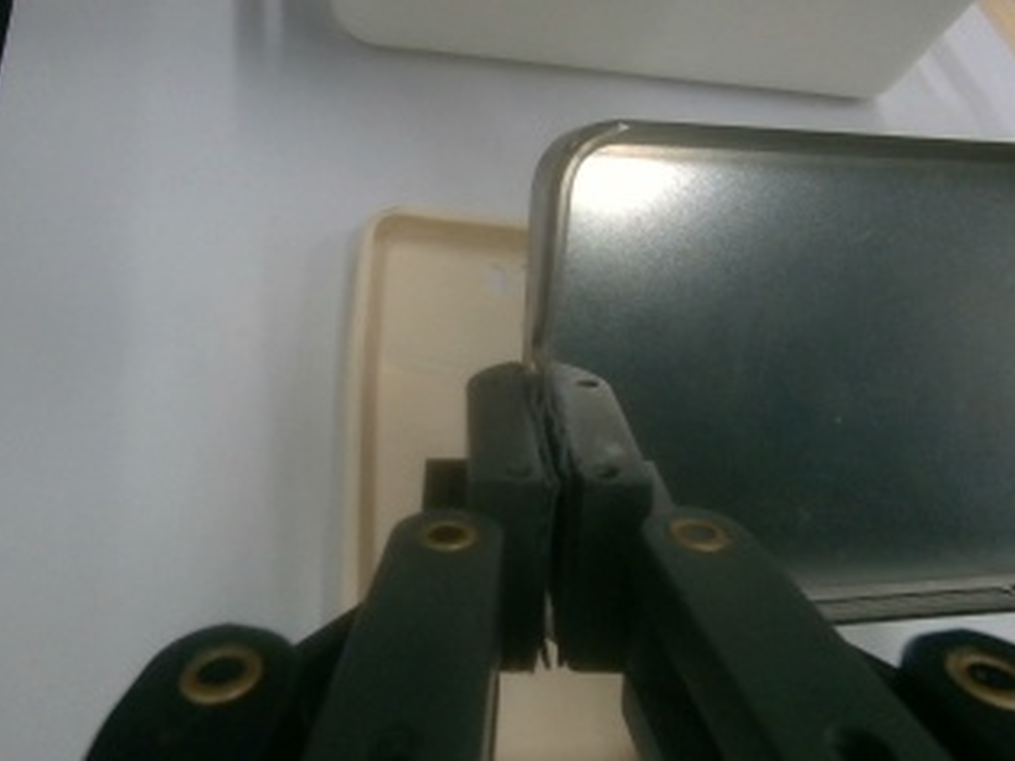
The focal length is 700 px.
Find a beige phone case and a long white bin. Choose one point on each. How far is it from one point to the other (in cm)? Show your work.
Beige phone case: pixel (430, 359), depth ~ 21.7 cm
Long white bin: pixel (639, 27), depth ~ 27.8 cm
Offset across the image ~ 15.6 cm
Depth offset = 27.8 - 21.7 = 6.1 cm
Distance = sqrt(offset across the image**2 + depth offset**2) = sqrt(15.6**2 + 6.1**2) = 16.8 cm
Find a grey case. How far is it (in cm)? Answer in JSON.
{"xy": [829, 359], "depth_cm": 13.6}
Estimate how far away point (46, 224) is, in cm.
21.3
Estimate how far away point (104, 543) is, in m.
0.174
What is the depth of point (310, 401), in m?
0.203
